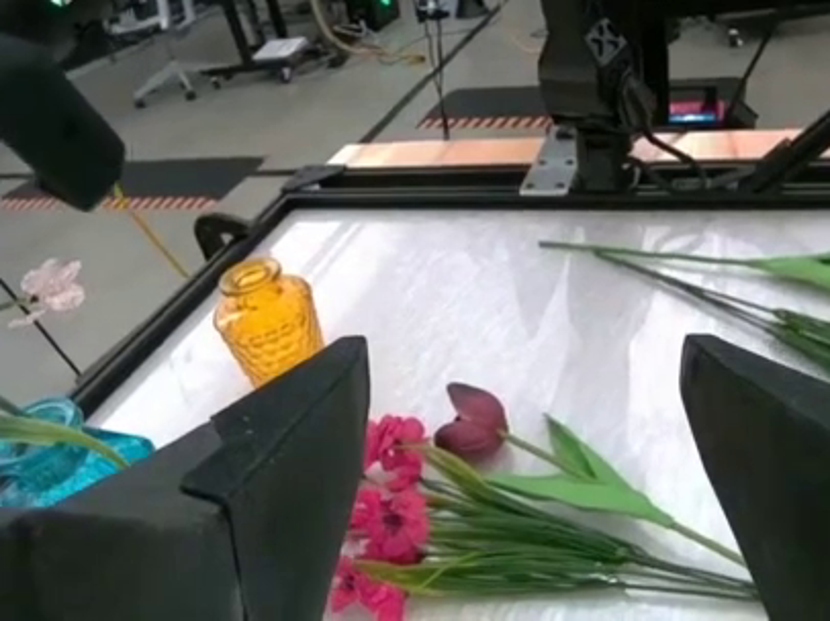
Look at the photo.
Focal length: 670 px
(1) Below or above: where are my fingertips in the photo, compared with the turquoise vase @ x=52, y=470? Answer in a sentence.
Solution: The fingertips appear above the turquoise vase @ x=52, y=470 in the photo.
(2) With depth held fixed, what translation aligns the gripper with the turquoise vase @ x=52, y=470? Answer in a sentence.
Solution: The gripper is lined up with the turquoise vase @ x=52, y=470 once it moves 8.8 inches to the left and 6.4 inches down.
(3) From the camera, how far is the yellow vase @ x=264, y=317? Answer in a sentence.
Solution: In this image, the depth of the yellow vase @ x=264, y=317 is roughly 19.1 inches.
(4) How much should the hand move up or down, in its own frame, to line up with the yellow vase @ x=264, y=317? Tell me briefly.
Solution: It's 5.9 inches down in the gripper's frame.
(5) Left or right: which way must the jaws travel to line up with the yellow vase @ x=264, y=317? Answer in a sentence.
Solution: Relative to my fingers, the yellow vase @ x=264, y=317 is on my left.
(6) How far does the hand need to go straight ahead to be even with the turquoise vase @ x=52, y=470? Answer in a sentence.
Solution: The remaining forward travel before the fingers are even with the turquoise vase @ x=52, y=470 is 7.2 inches.
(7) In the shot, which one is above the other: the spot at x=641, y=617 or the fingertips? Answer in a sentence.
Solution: In the shot, the fingertips are above the spot at x=641, y=617.
